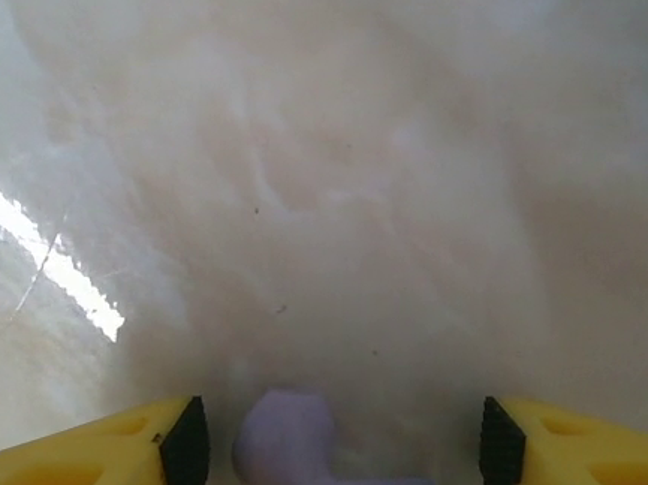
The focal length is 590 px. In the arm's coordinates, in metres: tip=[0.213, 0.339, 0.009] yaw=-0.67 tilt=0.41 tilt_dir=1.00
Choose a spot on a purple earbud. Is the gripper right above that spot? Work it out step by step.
Purple earbud: at (288, 433)
Going straight down, the gripper lands at: (347, 425)
Gap right in the picture ~ -0.008 m
Gap up in the picture ~ 0.001 m
Picture right, in the arm's axes = (cos(yaw), sin(yaw)) = (cos(-0.67), sin(-0.67)) = (0.784, -0.621)
Picture up, in the arm's axes = (-sin(yaw), cos(yaw)) = (0.621, 0.784)
Move = gap right * picture right + gap up * picture up = -0.008 * (0.784, -0.621) + 0.001 * (0.621, 0.784) = (-0.006, 0.006) m
New position = tip + move = (0.213, 0.339) + (-0.006, 0.006) = (0.207, 0.345) m
Length of the move = sqrt((-0.006)**2 + 0.006**2) = 0.008 m
Lined up (within 0.02 m)? 0.008 < 0.02, so yes
